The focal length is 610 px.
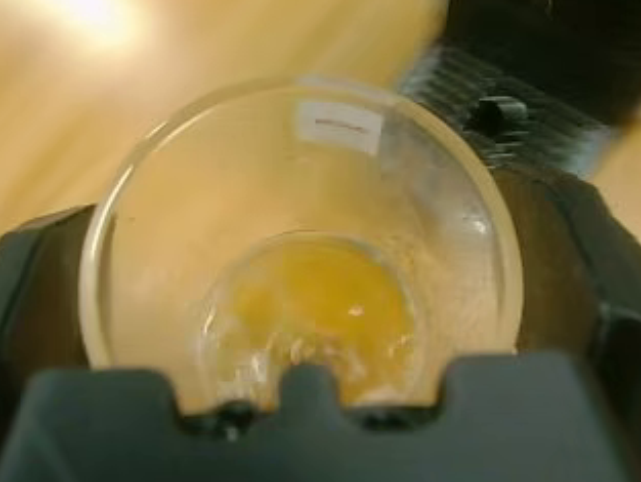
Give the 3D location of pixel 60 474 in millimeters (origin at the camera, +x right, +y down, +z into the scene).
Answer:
(-21, 19, 49)

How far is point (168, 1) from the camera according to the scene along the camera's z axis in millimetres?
315

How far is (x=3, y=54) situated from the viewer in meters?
0.313

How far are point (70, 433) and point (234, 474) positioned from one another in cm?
1.5

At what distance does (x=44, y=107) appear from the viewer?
29.9cm

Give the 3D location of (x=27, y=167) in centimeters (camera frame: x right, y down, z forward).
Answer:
(-14.2, -3.6, 28.9)

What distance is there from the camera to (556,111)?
24.5 centimetres

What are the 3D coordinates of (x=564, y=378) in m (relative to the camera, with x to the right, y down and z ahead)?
(0.022, 0.012, 0.056)

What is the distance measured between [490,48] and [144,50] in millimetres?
169

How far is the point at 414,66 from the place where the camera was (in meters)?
0.257

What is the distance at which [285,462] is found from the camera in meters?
0.049

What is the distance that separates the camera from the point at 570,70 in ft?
0.767

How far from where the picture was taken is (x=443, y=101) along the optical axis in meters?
0.250

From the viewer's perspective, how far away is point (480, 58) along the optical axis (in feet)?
0.837
